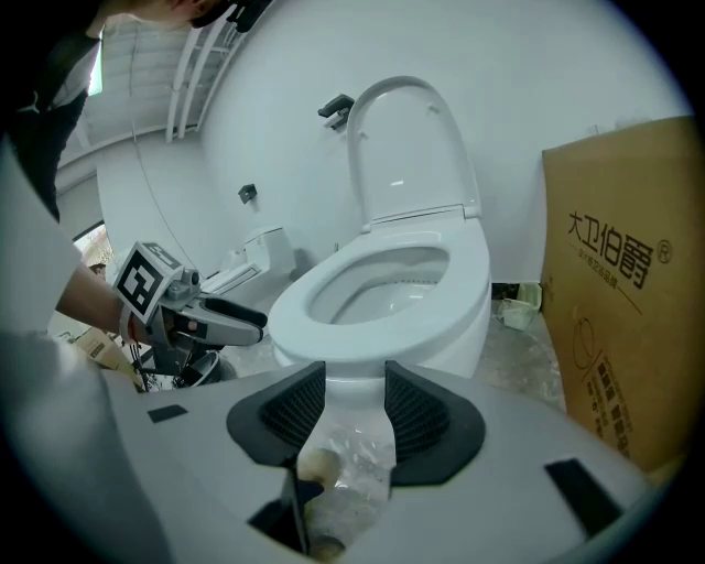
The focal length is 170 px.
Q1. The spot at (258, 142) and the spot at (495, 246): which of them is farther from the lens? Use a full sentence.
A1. Of the spot at (258, 142) and the spot at (495, 246), the one farther from the camera is the spot at (258, 142).

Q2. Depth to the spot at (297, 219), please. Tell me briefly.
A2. The spot at (297, 219) sits 1.157 metres from the camera.

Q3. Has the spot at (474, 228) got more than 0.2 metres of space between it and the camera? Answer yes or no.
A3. yes

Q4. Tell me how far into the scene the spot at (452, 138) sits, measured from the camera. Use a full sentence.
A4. In this image, the depth of the spot at (452, 138) is roughly 0.344 metres.

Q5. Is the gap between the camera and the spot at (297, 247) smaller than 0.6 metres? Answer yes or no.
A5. no

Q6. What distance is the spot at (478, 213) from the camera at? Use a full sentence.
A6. The camera sees the spot at (478, 213) at a depth of 0.357 metres.

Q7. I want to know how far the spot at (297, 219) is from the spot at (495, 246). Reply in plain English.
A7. Straight-line distance, the spot at (297, 219) to the spot at (495, 246): 1.211 metres.

